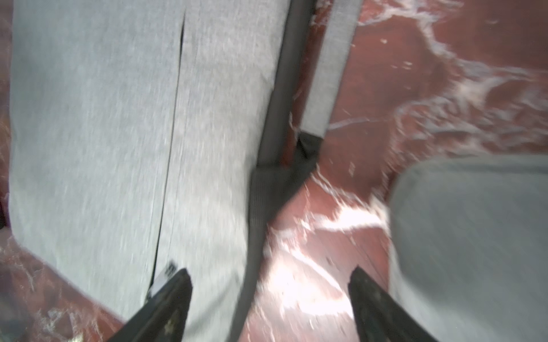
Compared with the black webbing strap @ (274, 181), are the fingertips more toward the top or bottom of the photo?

Bottom.

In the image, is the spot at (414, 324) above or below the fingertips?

Below.

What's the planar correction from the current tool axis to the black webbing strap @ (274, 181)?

0.002 meters to the right, 0.024 meters up.

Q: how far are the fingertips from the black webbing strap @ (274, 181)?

Approximately 0.054 meters.

